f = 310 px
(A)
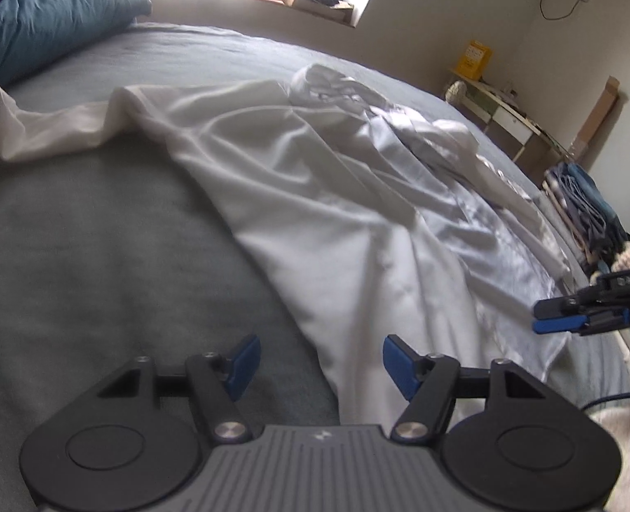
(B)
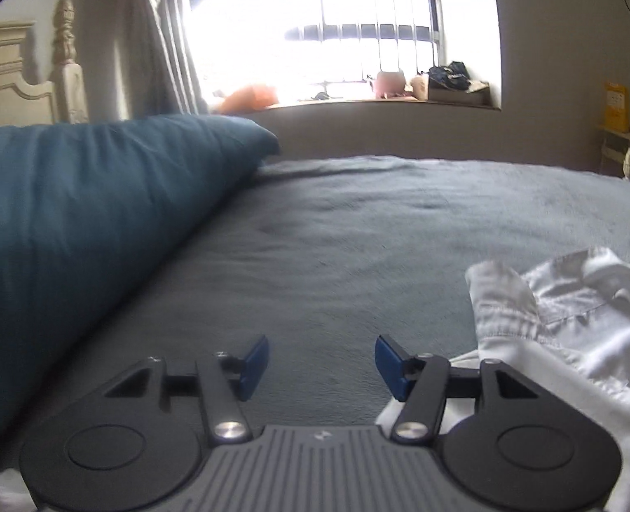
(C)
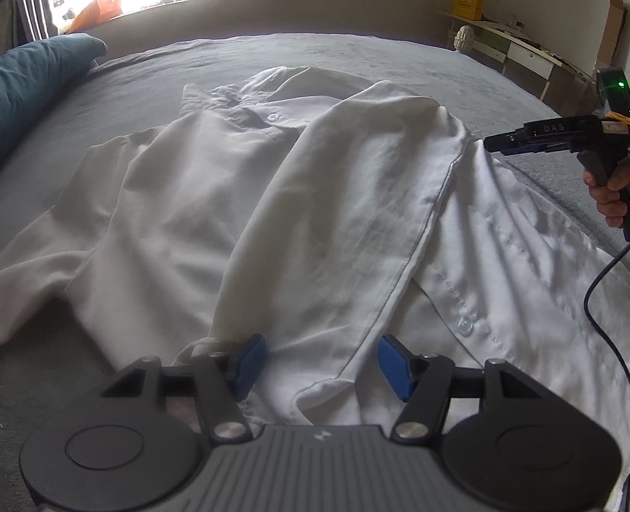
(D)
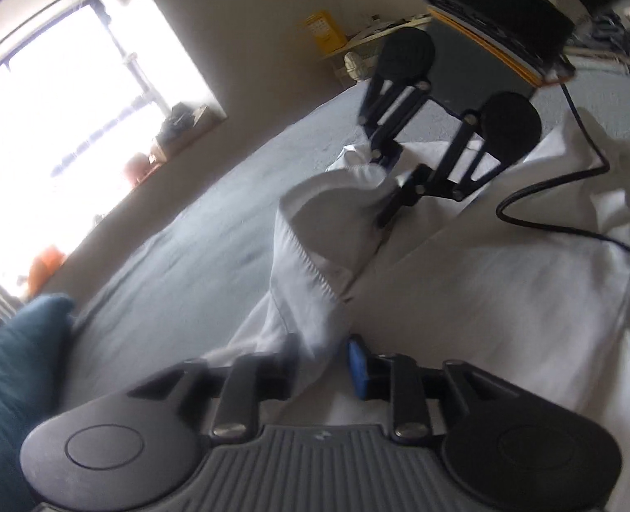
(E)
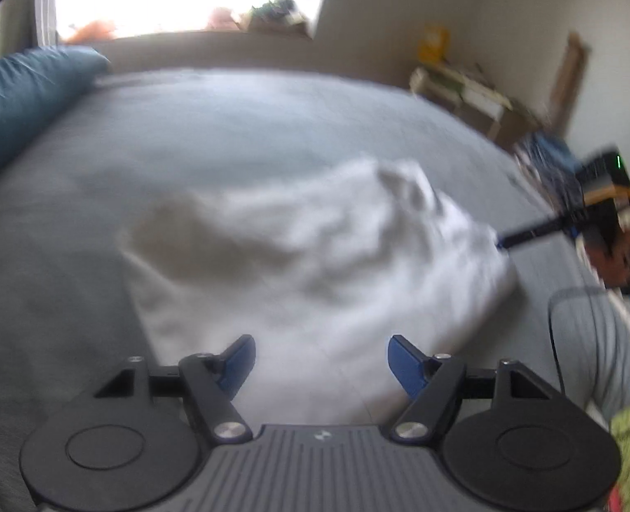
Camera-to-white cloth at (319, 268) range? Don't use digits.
eleven inches
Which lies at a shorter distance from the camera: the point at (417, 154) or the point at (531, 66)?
the point at (417, 154)
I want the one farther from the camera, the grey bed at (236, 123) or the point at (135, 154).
the grey bed at (236, 123)
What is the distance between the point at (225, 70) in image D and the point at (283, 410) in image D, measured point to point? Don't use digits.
sixty-six inches
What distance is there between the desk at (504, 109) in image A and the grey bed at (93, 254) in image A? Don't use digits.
seventy-three inches
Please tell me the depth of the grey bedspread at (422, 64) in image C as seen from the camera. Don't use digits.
twenty-four inches
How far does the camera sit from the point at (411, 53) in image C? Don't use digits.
twenty-seven inches
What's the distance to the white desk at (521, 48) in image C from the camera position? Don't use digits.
forty inches
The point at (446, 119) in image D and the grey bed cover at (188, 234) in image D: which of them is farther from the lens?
the grey bed cover at (188, 234) in image D
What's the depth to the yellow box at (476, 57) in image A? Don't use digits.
fifty-four inches
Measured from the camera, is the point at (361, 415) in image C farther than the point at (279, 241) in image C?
no
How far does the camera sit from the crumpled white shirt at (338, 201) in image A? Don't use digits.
ten inches
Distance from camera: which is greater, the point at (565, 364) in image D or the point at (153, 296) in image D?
the point at (153, 296) in image D
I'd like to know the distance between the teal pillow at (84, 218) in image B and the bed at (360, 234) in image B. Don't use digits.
thirteen inches
